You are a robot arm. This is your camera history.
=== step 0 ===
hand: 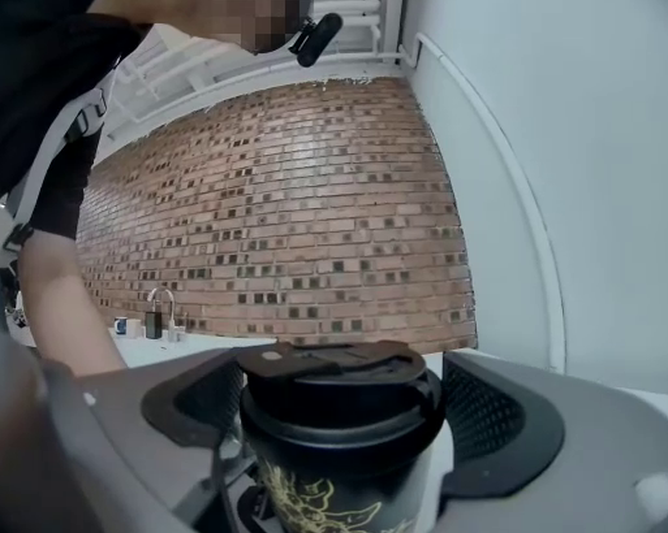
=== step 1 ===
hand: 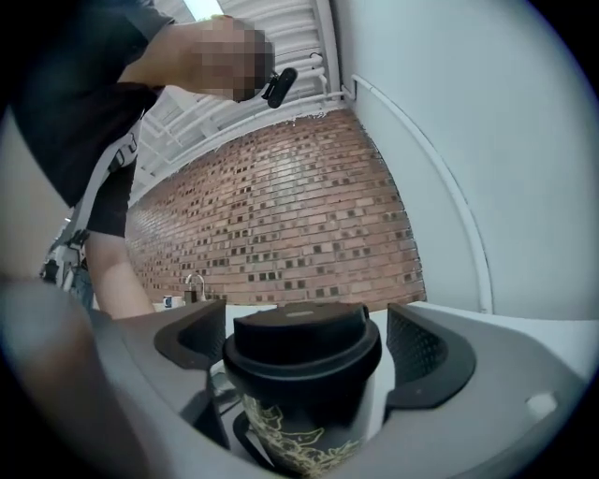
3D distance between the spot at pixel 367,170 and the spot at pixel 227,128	145.1 cm
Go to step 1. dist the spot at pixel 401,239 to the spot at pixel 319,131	106.4 cm
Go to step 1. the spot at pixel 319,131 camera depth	105.5 cm
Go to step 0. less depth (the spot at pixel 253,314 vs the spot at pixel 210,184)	the spot at pixel 253,314
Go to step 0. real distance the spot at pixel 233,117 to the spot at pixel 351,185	100.3 cm
